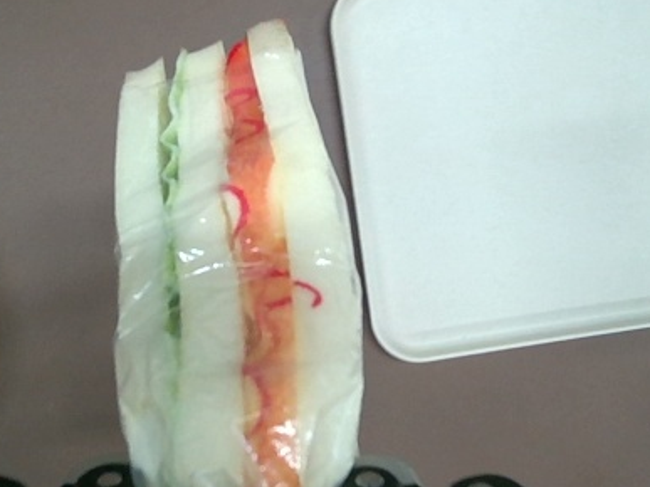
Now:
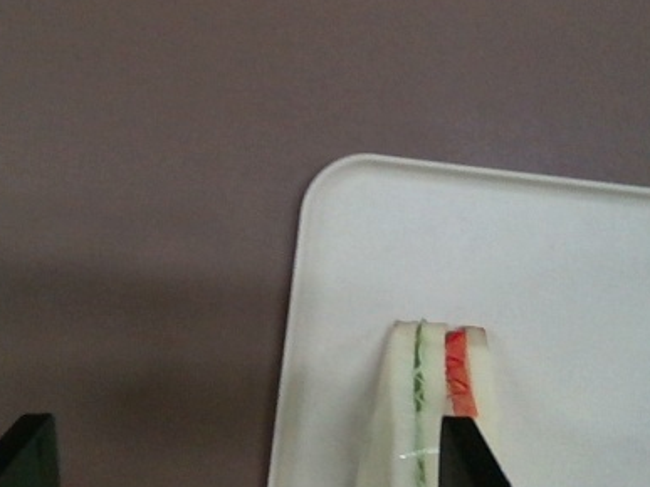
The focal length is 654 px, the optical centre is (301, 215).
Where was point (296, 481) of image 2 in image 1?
[379, 237]
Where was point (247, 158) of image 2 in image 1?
[278, 6]
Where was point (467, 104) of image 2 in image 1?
out of view
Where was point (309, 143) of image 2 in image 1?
out of view
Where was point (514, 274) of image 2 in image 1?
[501, 41]
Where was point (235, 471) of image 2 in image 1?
hidden
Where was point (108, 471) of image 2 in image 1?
hidden
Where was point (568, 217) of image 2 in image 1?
out of view
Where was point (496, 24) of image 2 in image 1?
out of view
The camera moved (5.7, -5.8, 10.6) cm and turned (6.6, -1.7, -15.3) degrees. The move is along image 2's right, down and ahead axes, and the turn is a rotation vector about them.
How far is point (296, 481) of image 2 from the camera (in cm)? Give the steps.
Same point in image 1: (379, 237)
Lens distortion: small
Corrected for the turn = (379, 237) rotated by (-6.6, 1.7, 15.3) degrees = (381, 335)
Disparity in y = 335 - 481 = -146 px
Pixels from centre = 335 - 215 = 120 px
Depth = (focal length * move down - pixels from centre * move ahead) / disparity = (654 * (-5.8) - 120 * 10.6) / (-146) = (-3793.2 - 1272) / (-146) = -5065.2 / (-146) = 34.7 cm
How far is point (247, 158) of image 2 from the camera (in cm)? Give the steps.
Same point in image 1: (278, 6)
Lens distortion: small
Corrected for the turn = (278, 6) rotated by (-6.6, 1.7, 15.3) degrees = (342, 89)
Disparity in x = 342 - 247 = 95 px
Pixels from centre = 342 - 301 = 41 px
Depth = (focal length * move right - pixels from centre * move ahead) / disparity = (654 * 5.7 - 41 * 10.6) / 95 = (3727.8 - 434.6) / 95 = 3293.2 / 95 = 34.7 cm
